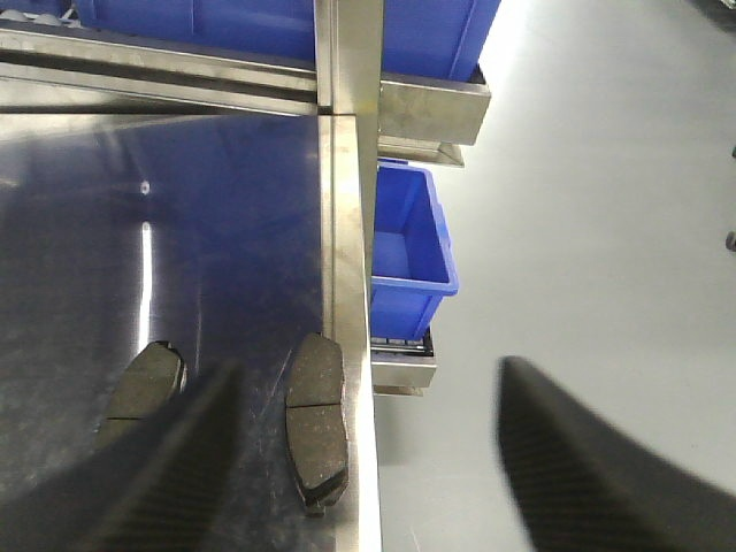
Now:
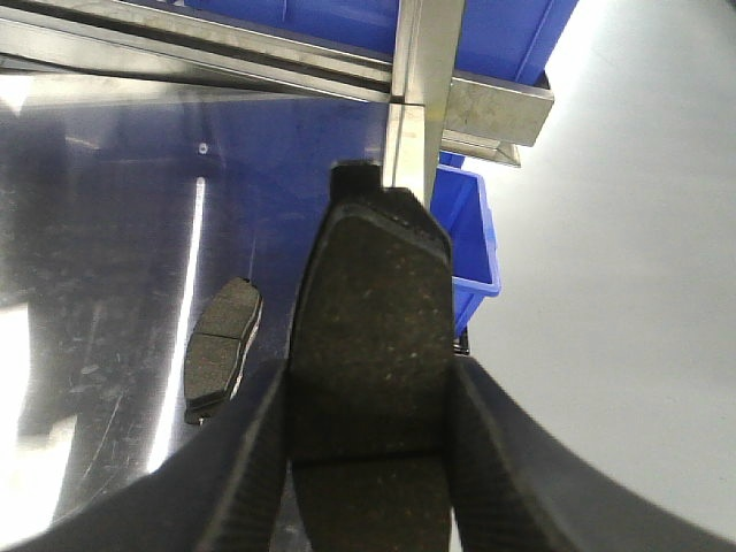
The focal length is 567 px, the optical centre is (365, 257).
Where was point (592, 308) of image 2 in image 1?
[553, 290]
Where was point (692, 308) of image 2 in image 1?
[649, 279]
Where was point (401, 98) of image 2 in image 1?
[330, 108]
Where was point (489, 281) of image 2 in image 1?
[446, 280]
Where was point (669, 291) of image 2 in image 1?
[625, 264]
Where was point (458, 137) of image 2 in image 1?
[396, 141]
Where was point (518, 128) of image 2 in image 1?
[457, 127]
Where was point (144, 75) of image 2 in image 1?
[42, 108]
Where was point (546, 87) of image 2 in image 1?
[482, 82]
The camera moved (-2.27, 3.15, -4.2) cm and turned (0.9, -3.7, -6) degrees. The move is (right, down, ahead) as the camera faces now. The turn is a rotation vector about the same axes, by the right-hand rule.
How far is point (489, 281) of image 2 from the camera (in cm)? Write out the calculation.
Match in image 1: (446, 280)
Lens distortion: small
Corrected for the turn = (446, 280) rotated by (-0.9, 3.7, 6) degrees = (480, 300)
Disparity in y = 300 - 281 = 19 px
Pixels from centre = 300 - 257 = 43 px
Depth = (focal length * move down - pixels from centre * move ahead) / disparity = (567 * 3.15 - 43 * (-4.2)) / 19 = (1786.05 - (-180.6)) / 19 = 1966.65 / 19 = 103.5 cm
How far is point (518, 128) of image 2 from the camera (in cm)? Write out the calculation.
Match in image 1: (457, 127)
Lens distortion: small
Corrected for the turn = (457, 127) rotated by (-0.9, 3.7, 6) degrees = (507, 147)
Disparity in y = 147 - 128 = 19 px
Pixels from centre = 147 - 257 = -110 px
Depth = (focal length * move down - pixels from centre * move ahead) / disparity = (567 * 3.15 - (-110) * (-4.2)) / 19 = (1786.05 - 462) / 19 = 1324.05 / 19 = 69.7 cm
